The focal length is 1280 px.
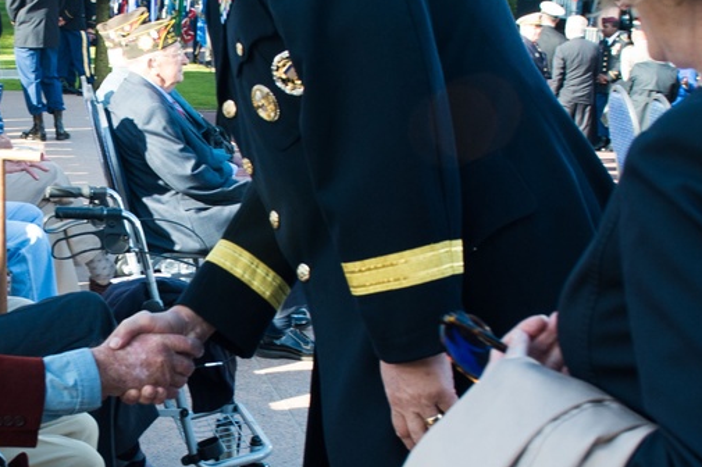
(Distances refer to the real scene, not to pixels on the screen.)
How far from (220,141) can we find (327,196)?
4777 millimetres

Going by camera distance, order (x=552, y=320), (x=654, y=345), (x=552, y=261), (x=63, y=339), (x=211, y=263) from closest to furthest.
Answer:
1. (x=654, y=345)
2. (x=552, y=320)
3. (x=552, y=261)
4. (x=211, y=263)
5. (x=63, y=339)

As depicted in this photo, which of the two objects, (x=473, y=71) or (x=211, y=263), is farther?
(x=211, y=263)

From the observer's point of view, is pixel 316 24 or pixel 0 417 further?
pixel 0 417

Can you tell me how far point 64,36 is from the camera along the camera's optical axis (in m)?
15.4

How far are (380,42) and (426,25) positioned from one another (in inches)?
3.2

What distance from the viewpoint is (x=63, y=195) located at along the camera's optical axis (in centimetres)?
420

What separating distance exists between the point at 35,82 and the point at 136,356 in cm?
1124

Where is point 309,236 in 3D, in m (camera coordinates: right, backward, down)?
(-0.06, -1.99, 0.01)

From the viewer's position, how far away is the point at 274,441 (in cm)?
478

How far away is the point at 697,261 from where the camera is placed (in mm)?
1144

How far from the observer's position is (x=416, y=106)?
1.75m

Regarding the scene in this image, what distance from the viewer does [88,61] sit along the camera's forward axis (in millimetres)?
16620

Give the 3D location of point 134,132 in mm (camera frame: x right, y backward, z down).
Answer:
(-944, -5554, -438)

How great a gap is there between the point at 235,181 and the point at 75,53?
1020cm

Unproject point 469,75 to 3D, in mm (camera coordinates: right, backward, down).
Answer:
(178, -1926, -238)

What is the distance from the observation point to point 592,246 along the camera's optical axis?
4.33 feet

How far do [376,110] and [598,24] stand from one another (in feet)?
52.1

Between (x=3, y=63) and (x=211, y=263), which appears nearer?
(x=211, y=263)

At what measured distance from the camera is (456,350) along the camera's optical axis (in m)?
1.65

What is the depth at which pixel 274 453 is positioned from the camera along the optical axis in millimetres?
4658

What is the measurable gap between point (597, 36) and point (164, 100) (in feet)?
36.2

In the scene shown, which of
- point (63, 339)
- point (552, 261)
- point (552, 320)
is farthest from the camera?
point (63, 339)
